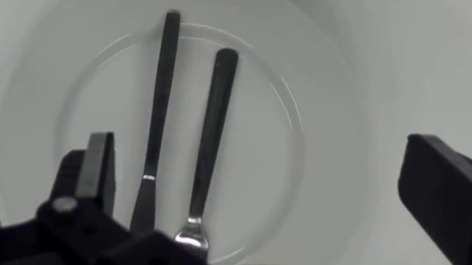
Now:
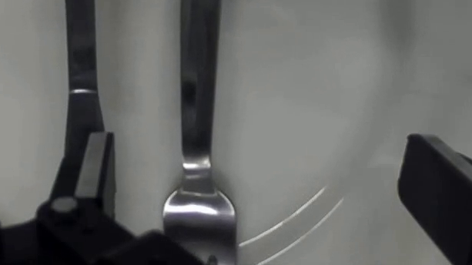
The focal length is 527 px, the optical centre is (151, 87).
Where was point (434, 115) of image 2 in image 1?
[306, 217]
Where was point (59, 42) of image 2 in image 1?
[138, 150]
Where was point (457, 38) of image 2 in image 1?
[320, 184]
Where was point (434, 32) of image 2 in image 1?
[311, 179]
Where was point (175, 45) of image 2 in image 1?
[193, 162]
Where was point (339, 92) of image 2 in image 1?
[265, 198]
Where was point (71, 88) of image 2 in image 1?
[143, 175]
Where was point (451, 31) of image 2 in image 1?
[318, 180]
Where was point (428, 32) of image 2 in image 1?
[309, 178]
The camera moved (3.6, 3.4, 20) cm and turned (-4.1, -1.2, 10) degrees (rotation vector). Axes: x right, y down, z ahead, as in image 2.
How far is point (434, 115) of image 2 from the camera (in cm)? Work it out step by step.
Match in image 1: (306, 217)
Lens distortion: small
With the camera's turn undone = (306, 217) rotated by (4.1, 1.2, -10) degrees = (333, 149)
Shift in x = 333 − 434 = -101 px
Pixels from centre = 333 − 151 = 182 px
Depth = (focal length × move right − pixels from centre × move ahead) ÷ shift = (527 × 3.6 − 182 × 20) ÷ (-101) = (1897.2 − 3640) ÷ (-101) = -1742.8 ÷ (-101) = 17.3 cm
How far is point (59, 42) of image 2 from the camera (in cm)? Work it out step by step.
Match in image 1: (138, 150)
Lens distortion: small
With the camera's turn undone = (138, 150) rotated by (4.1, 1.2, -10) degrees = (157, 113)
Shift in x = 157 − 59 = 98 px
Pixels from centre = 157 − 151 = 6 px
Depth = (focal length × move right − pixels from centre × move ahead) ÷ shift = (527 × 3.6 − 6 × 20) ÷ 98 = (1897.2 − 120) ÷ 98 = 1777.2 ÷ 98 = 18.1 cm
